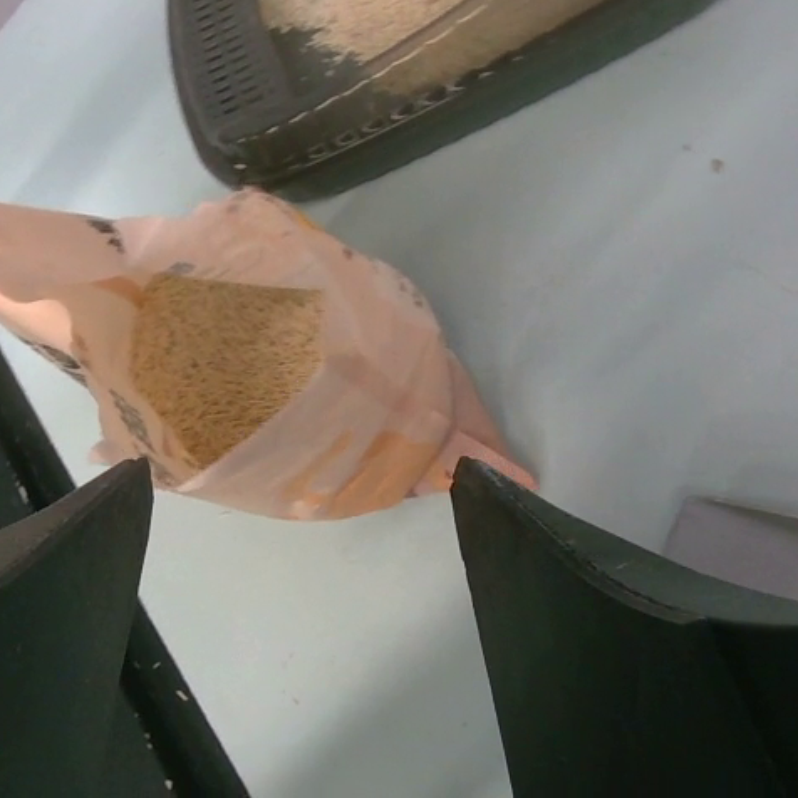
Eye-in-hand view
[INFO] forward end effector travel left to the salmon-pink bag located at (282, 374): 14.5 centimeters
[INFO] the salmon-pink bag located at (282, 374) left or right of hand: left
